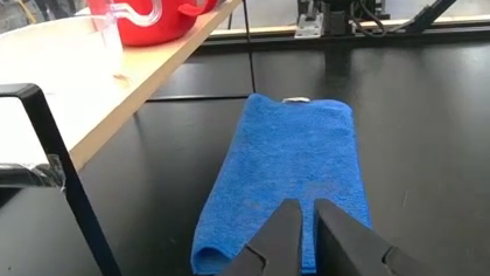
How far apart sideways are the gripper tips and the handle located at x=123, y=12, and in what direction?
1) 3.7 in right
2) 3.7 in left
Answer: 2)
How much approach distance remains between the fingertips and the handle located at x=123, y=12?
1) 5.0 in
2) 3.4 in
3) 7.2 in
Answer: 1)
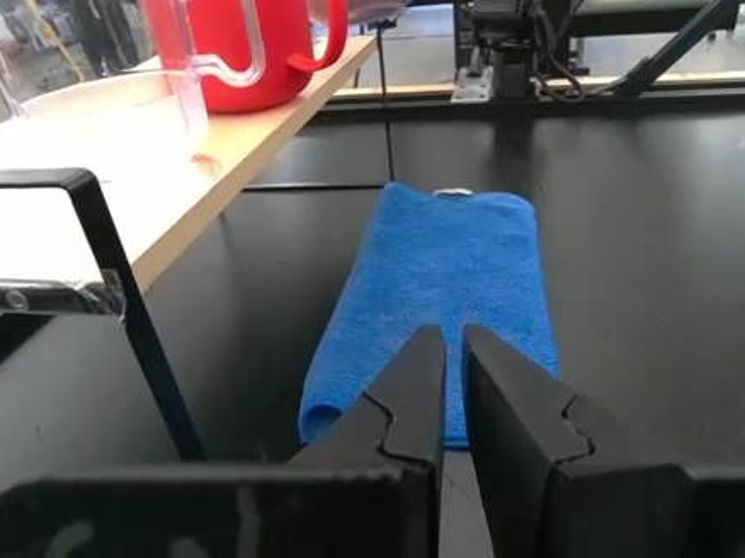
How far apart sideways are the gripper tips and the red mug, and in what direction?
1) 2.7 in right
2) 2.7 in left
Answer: 2)
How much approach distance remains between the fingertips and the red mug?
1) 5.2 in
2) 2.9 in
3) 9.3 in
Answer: 1)
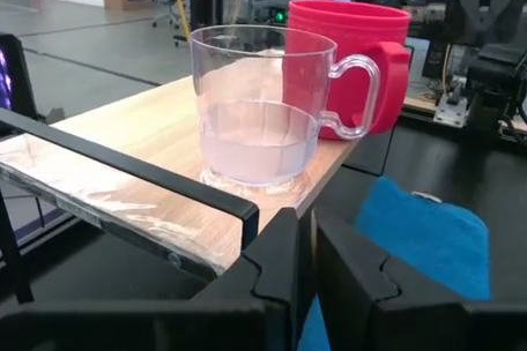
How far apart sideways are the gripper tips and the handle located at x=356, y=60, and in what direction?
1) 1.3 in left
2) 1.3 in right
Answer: 2)
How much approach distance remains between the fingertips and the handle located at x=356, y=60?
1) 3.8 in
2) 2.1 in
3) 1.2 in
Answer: 1)
